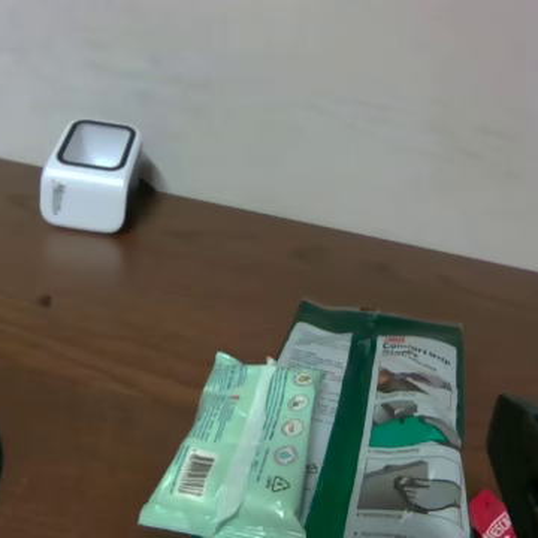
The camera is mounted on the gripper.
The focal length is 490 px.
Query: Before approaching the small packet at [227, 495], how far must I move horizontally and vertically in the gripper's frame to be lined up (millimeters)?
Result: 4 millimeters to the left and 136 millimeters down
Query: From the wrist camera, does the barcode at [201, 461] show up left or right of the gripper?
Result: Left
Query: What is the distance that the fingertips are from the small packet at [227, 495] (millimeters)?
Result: Around 171 millimeters
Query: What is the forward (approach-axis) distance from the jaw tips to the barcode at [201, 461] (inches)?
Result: Around 4.9 inches
